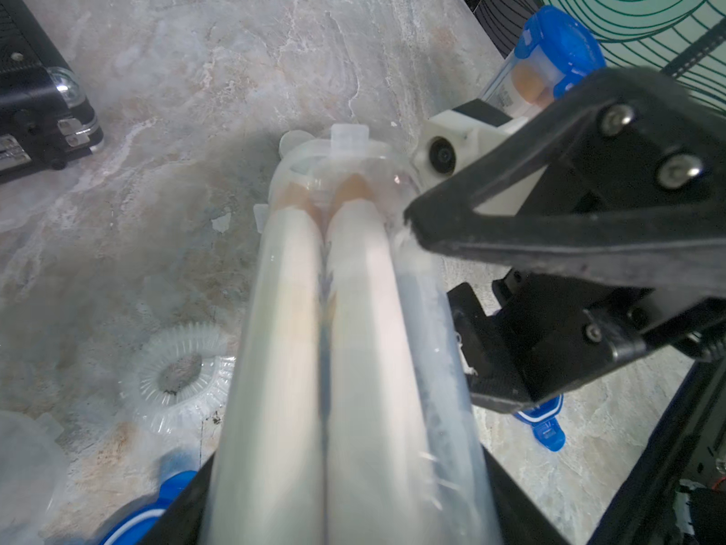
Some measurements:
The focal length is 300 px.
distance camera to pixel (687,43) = 45.4 centimetres
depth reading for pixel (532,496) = 28.7 centimetres
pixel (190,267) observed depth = 23.8 centimetres
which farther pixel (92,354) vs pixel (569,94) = Pixel (92,354)
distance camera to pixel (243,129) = 30.1 centimetres
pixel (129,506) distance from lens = 17.7 centimetres
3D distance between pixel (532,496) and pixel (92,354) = 37.9 centimetres
